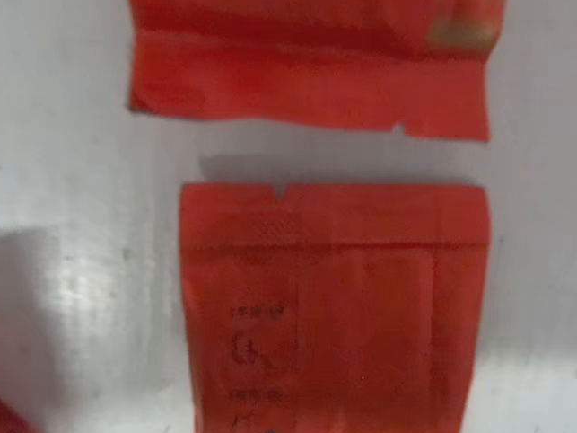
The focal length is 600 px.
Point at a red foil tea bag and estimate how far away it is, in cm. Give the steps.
Location: (329, 278)
Edge pixels: (196, 425), (459, 425)
Size in the image = 459 − 196 = 263 px
Physical size ≈ 4.9 cm
Distance = focal length × physical size ÷ size in the image = 600 × 4.9 ÷ 263 = 11.2 cm
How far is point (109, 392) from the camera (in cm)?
11.5
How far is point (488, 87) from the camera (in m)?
0.107
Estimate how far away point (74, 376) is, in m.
0.113
